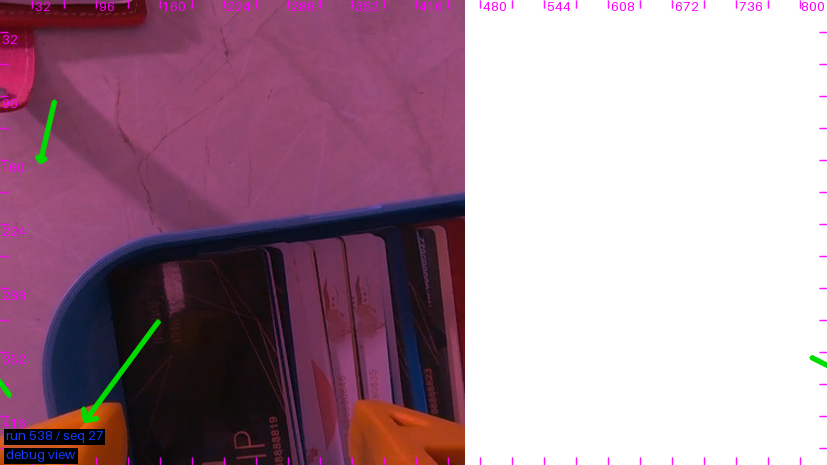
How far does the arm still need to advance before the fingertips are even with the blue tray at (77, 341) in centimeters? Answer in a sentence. Only counting the approach direction, the blue tray at (77, 341) is forward of the fingertip plane by 3.9 cm.
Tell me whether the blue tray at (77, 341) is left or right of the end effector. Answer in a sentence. To bring the tool in line with the blue tray at (77, 341), nudge it left.
